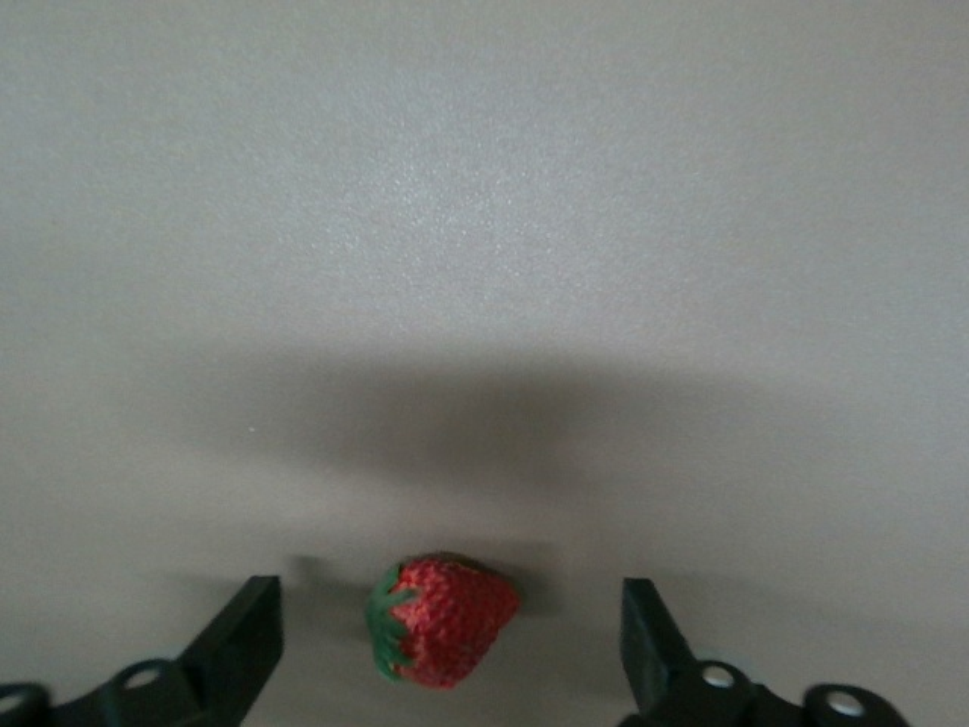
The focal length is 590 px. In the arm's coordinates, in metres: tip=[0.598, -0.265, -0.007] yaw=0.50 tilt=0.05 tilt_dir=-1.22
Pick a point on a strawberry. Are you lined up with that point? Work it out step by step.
Strawberry: at (439, 609)
Going straight down, the gripper lands at: (452, 591)
Offset right in the picture ≈ -0.002 m
Offset up in the picture ≈ 0.008 m (measured parallel to the ground, though from here the point appears below the landing spot)
Picture right, in the arm's axes = (cos(yaw), sin(yaw)) = (cos(0.50), sin(0.50)) = (0.878, 0.479)
Picture up, in the arm's axes = (-sin(yaw), cos(yaw)) = (-0.479, 0.878)
Move = offset right · picture right + offset up · picture up = -0.002 · (0.878, 0.479) + 0.008 · (-0.479, 0.878) = (-0.006, 0.006) m
Goal = tip + move = (0.598, -0.265) + (-0.006, 0.006) = (0.592, -0.259) m
Distance to move = √((-0.006)² + 0.006²) = 0.008 m
Lined up (within 0.02 m)? 0.008 < 0.02, so yes
